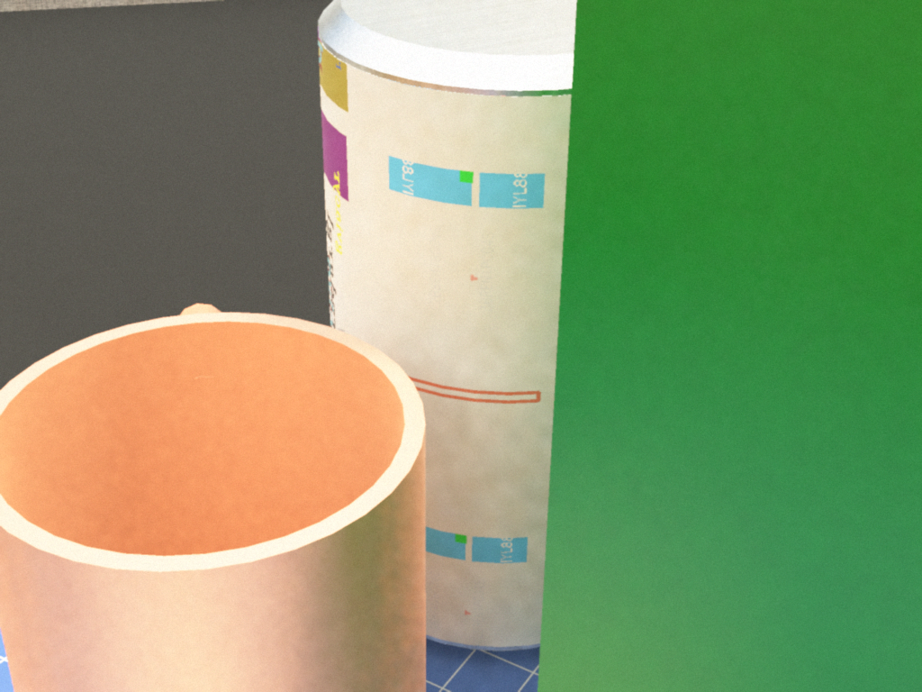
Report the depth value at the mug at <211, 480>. 0.243 meters
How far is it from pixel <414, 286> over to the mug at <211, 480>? 0.053 meters
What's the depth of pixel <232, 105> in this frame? 3.007 meters
